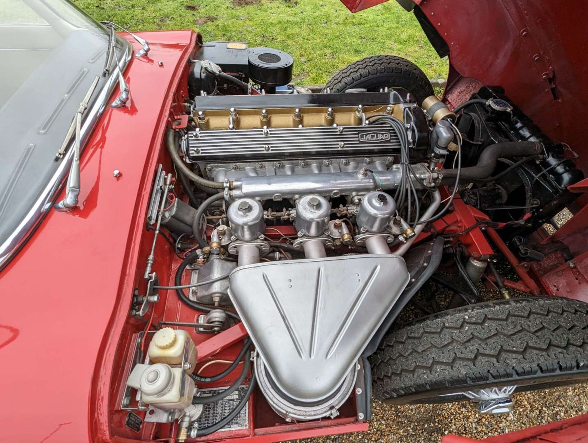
(1) Tell me the distance from the camera to the data plate at 223,410. Round it.
Solution: About 0.90 m
(2) Let's figure out how wide the data plate at 223,410 is. Round it.
Solution: About 0.14 m
(3) Tell me the distance from the viewpoint to the black rubber hose at 492,159. Round it.
Solution: About 1.18 m
